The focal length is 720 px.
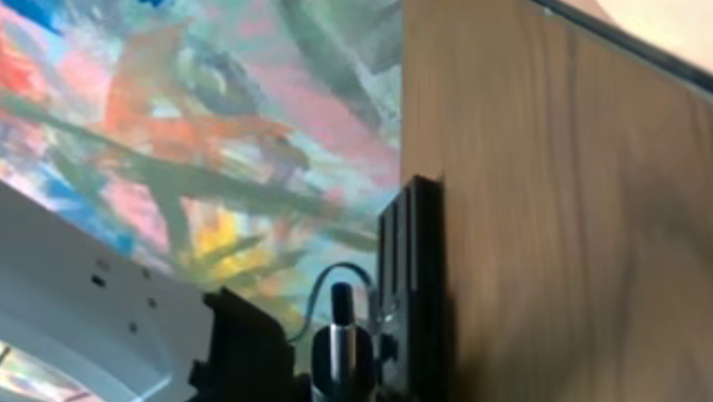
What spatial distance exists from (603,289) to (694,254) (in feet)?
0.171

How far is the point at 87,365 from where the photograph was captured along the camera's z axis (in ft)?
1.021

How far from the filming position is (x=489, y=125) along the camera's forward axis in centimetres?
50.3

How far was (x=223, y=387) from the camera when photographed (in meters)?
0.343

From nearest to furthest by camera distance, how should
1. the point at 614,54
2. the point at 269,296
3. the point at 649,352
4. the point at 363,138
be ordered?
the point at 649,352
the point at 614,54
the point at 363,138
the point at 269,296

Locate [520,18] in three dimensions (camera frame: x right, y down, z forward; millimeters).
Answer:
(114, -126, 514)

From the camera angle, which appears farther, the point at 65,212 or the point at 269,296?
the point at 269,296

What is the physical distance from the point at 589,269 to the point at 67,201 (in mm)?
1012

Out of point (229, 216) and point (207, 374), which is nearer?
point (207, 374)

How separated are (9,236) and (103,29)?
677 millimetres

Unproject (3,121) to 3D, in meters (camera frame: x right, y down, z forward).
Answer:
(-0.518, -0.117, 1.037)

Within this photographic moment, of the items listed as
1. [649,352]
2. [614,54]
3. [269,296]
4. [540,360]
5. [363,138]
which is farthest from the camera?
[269,296]

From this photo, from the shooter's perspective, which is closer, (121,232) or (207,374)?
(207,374)

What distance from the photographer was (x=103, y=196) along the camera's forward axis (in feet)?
3.800

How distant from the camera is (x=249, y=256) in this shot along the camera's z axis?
126.7cm

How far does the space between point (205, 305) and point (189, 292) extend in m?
0.011

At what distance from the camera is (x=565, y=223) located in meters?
0.387

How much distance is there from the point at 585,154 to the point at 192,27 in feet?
2.057

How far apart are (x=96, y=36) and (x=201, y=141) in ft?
0.691

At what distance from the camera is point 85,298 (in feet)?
1.002

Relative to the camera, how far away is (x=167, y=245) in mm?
1257

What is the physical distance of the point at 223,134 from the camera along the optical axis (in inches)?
40.68

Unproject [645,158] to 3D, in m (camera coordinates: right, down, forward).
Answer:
(0.136, -0.020, 0.347)
